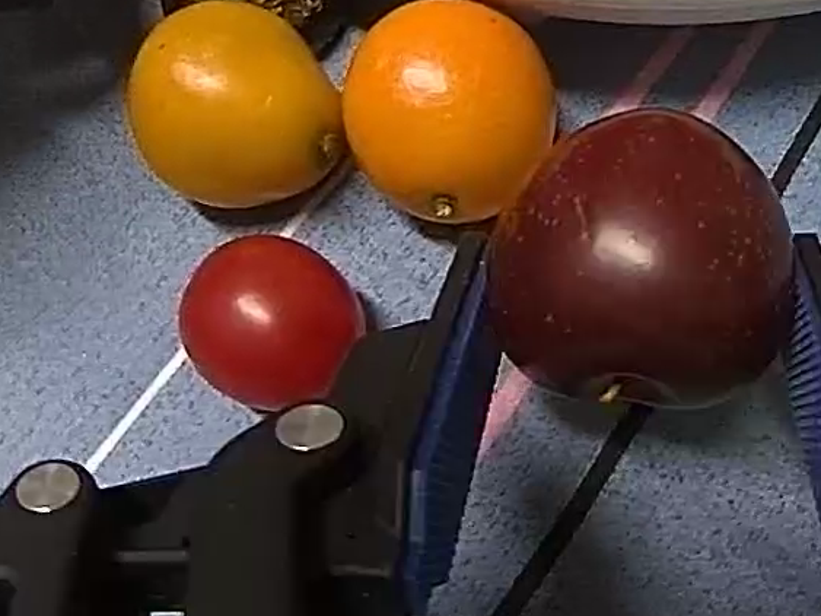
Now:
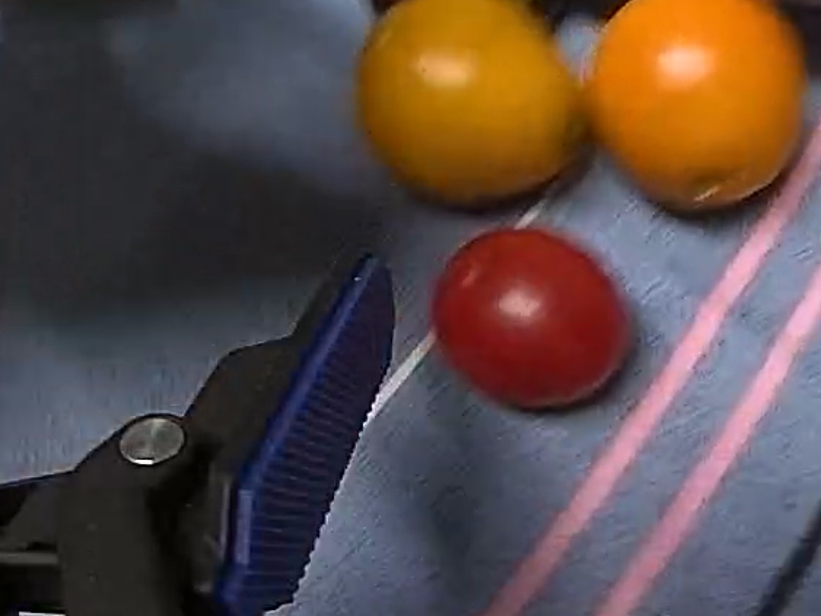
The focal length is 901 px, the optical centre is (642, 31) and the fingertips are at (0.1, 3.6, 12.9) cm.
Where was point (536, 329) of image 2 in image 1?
[269, 335]
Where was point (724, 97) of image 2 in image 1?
[462, 116]
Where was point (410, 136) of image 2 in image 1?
[164, 143]
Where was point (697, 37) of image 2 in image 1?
[440, 57]
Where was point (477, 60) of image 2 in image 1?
[232, 72]
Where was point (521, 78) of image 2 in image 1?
[273, 91]
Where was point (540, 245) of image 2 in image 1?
[281, 254]
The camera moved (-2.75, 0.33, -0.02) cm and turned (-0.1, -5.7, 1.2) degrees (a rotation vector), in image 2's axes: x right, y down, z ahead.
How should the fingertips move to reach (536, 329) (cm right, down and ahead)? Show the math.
Match in image 1: (269, 335)
Lens distortion: too large to triangulate
Depth by eye ~ 12.6 cm
Right of the camera ~ -1.6 cm
Down from the camera ~ 4.3 cm
Offset = (right, down, depth) - fingertips = (-1.6, 4.3, 12.6) - (0.1, 3.6, 12.9) = (-1.7, 0.7, -0.3) cm
Would the fingertips close on that exact spot? yes
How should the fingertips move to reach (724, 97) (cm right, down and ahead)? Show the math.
Match in image 1: (462, 116)
Lens distortion: small
With the camera's turn undone = (462, 116) rotated by (0.1, 5.7, -1.2) degrees = (555, 116)
Shift in x = 555 - 724 = -169 px
Pixels from centre = 555 - 642 = -87 px
Depth = (focal length * move right - pixels from centre * move ahead) / shift = (901 * (-2.75) - (-87) * (-0.02)) / (-169) = (-2477.75 - 1.74) / (-169) = -2479.49 / (-169) = 14.7 cm
Right of the camera = (x - centre x) * depth / focal length = (724 - 642) * 14.7 / 901 = 1.3 cm
Down from the camera = (y - centre y) * depth / focal length = (97 - 31) * 14.7 / 901 = 1.1 cm
Offset = (right, down, depth) - fingertips = (1.3, 1.1, 14.7) - (0.1, 3.6, 12.9) = (1.2, -2.5, 1.8) cm
Would the fingertips close on that exact spot? no
